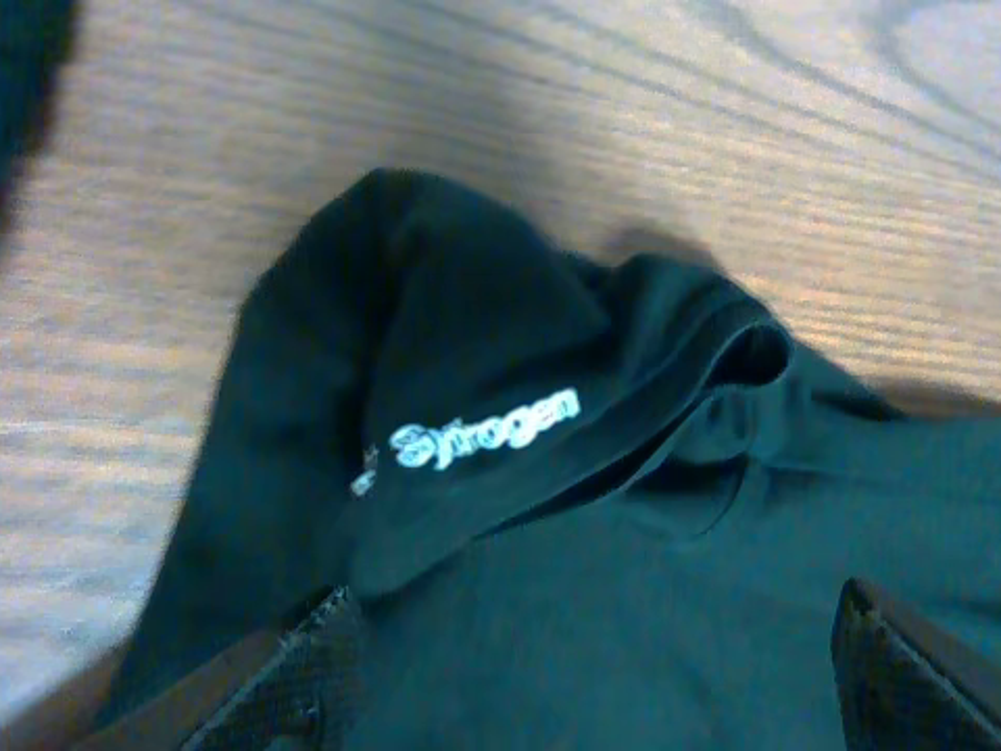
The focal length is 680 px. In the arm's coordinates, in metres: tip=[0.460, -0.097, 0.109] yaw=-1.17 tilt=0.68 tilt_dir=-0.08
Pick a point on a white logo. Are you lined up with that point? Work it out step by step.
White logo: pixel (422, 445)
Where the gripper would land if lowered straight down: (467, 551)
Offset right in the image ≈ -0.014 m
Offset up in the image ≈ 0.026 m
Image right, in the arm's axes = (cos(yaw), sin(yaw)) = (cos(-1.17), sin(-1.17)) = (0.390, -0.921)
Image up, in the arm's axes = (-sin(yaw), cos(yaw)) = (0.921, 0.390)
Move = offset right × image right + offset up × image up = -0.014 × (0.390, -0.921) + 0.026 × (0.921, 0.390) = (0.018, 0.023) m
Goal = tip + move = (0.460, -0.097) + (0.018, 0.023) = (0.478, -0.074) m
Distance to move = √(0.018² + 0.023²) = 0.029 m
Lined up (within 0.02 m)? 0.029 ≥ 0.02, so no
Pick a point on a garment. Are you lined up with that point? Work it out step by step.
Garment: pixel (622, 501)
Where the gripper would land if lowered straight down: (467, 551)
Offset right in the image ≈ 0.048 m
Offset up in the image ≈ 0.011 m
Image right, in the arm's axes = (cos(yaw), sin(yaw)) = (cos(-1.17), sin(-1.17)) = (0.390, -0.921)
Image up, in the arm's axes = (-sin(yaw), cos(yaw)) = (0.921, 0.390)
Move = offset right × image right + offset up × image up = 0.048 × (0.390, -0.921) + 0.011 × (0.921, 0.390) = (0.029, -0.040) m
Goal = tip + move = (0.460, -0.097) + (0.029, -0.040) = (0.489, -0.137) m
Distance to move = √(0.029² + (-0.040)²) = 0.049 m
Lined up (within 0.02 m)? 0.049 ≥ 0.02, so no
